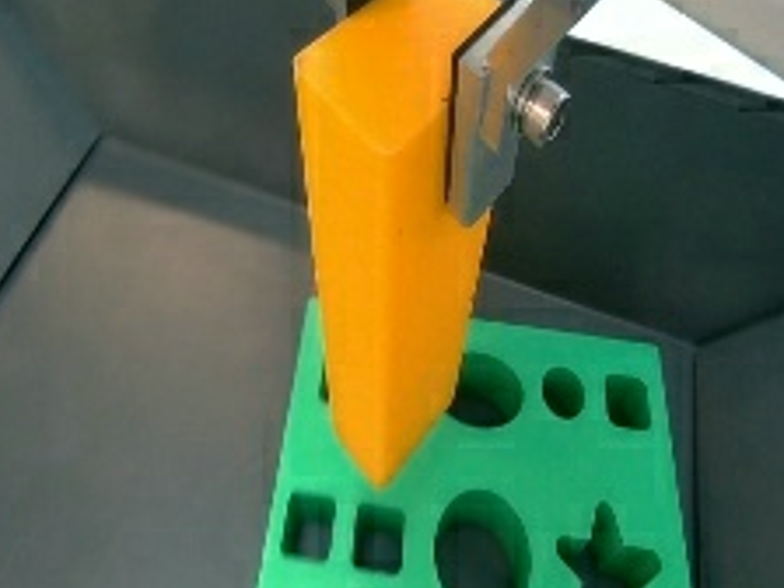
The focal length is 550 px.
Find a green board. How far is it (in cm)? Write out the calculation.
Position in the image: (530, 547)
Edges: (274, 502), (677, 502)
Span in pixels = 677 − 274 = 403 px
Real span ≈ 22.9 cm
Depth = focal length × real span ÷ span in pixels = 550 × 22.9 ÷ 403 = 31.3 cm
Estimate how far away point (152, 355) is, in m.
0.401
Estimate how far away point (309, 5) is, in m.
0.373
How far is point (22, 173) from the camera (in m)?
0.445
